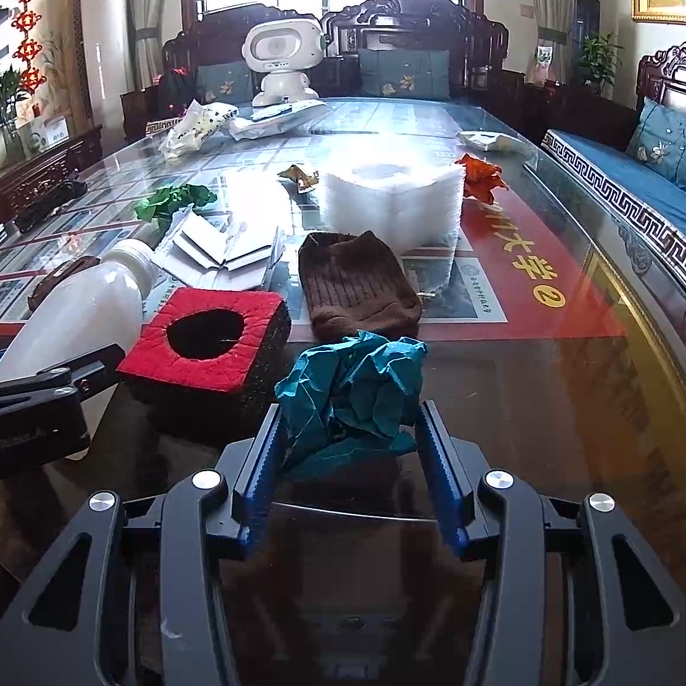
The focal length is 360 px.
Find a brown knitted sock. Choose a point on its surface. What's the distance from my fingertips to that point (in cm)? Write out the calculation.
Where the fingertips would meet: pixel (351, 421), depth ≈ 12.9 cm
Brown knitted sock: pixel (355, 286), depth ≈ 20.7 cm
Forward = object depth − fingertip depth = 20.7 − 12.9 = 7.8 cm
Right of the fingertips ≈ 0.3 cm
Down from the fingertips ≈ -5.7 cm
Total distance = √(forward² + right² + down²) = √(7.8² + 0.3² + (-5.7)²) = 9.7 cm
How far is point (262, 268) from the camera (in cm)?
21.8
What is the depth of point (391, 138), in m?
0.55
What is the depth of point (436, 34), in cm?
155.7
